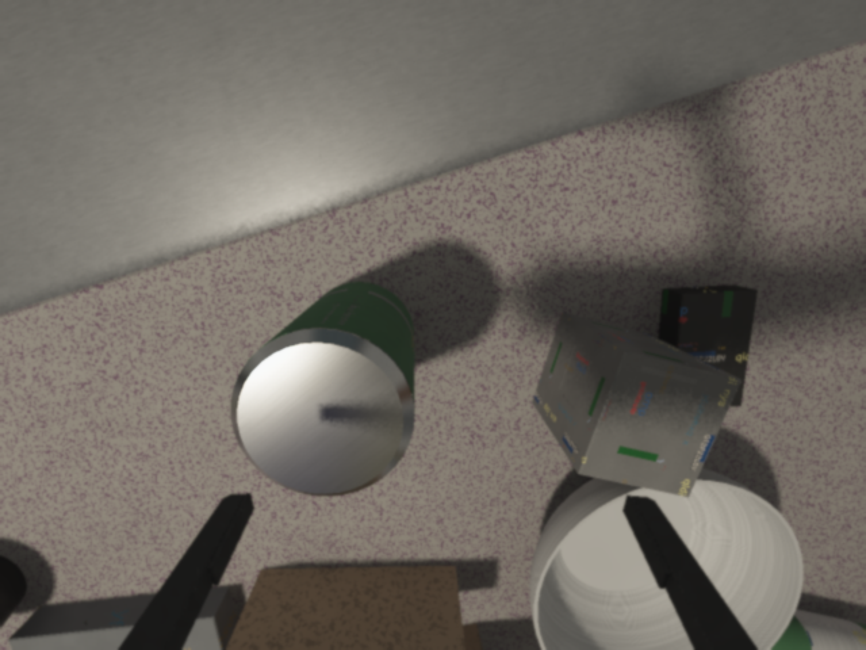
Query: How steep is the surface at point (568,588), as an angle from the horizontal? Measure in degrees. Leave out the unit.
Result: 38
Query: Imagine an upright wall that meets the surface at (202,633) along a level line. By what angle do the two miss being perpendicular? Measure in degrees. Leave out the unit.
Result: 0
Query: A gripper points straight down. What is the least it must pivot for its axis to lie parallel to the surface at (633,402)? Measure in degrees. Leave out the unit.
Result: 90
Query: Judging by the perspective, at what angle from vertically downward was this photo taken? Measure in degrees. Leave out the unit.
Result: 14
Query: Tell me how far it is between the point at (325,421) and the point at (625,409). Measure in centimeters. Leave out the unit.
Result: 13.5
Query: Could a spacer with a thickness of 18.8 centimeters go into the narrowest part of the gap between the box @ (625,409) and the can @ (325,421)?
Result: No
